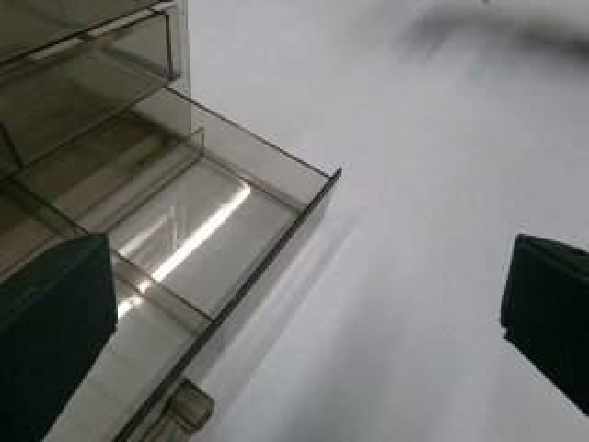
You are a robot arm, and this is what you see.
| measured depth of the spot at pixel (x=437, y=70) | 30.3 cm |
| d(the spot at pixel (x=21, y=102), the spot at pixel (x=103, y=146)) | 7.8 cm |
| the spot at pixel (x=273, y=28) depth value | 30.8 cm |
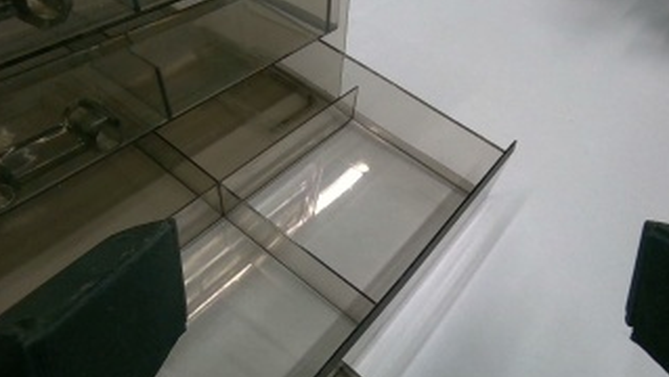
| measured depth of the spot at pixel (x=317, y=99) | 21.0 cm |
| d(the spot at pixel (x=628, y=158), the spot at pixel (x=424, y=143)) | 10.4 cm |
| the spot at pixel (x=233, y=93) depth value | 21.0 cm |
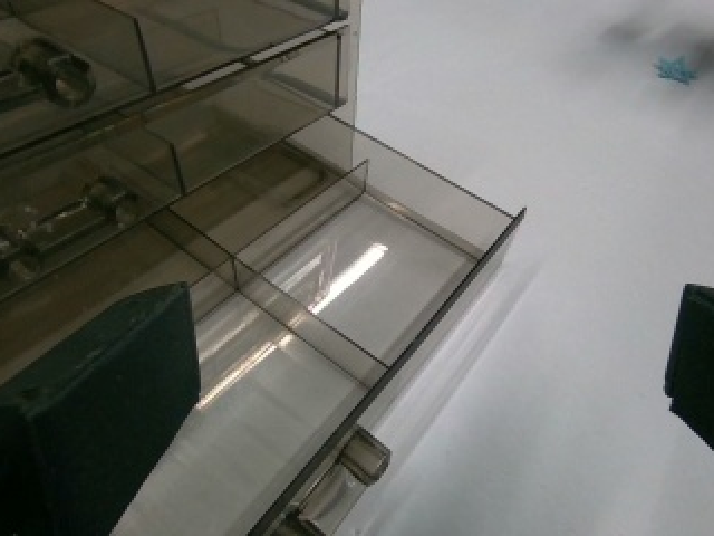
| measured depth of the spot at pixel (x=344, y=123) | 19.8 cm |
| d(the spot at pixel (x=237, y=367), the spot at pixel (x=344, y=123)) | 10.5 cm |
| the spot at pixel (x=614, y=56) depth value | 34.1 cm |
